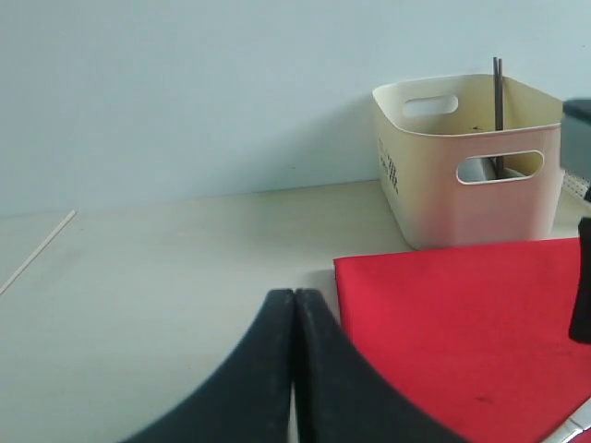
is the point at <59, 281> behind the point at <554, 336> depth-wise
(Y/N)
Y
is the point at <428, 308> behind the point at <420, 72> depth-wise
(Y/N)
N
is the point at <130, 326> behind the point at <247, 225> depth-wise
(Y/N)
N
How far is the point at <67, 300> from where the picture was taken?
roughly 0.495 meters
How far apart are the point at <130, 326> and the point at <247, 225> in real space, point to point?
roughly 0.206 meters
